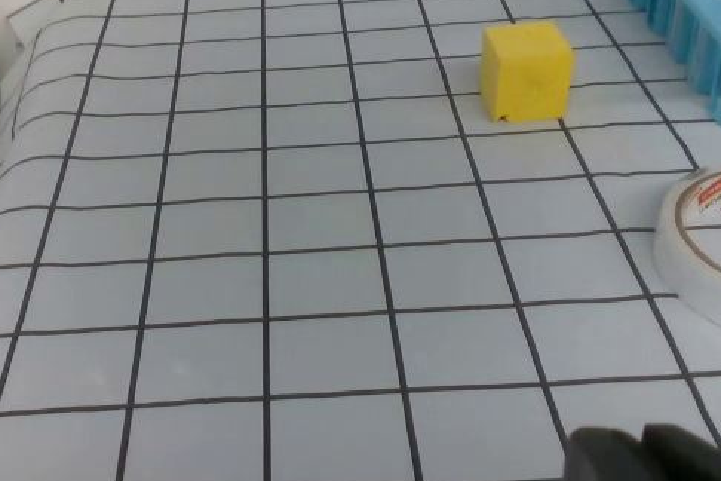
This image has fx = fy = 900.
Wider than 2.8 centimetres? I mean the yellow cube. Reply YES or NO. YES
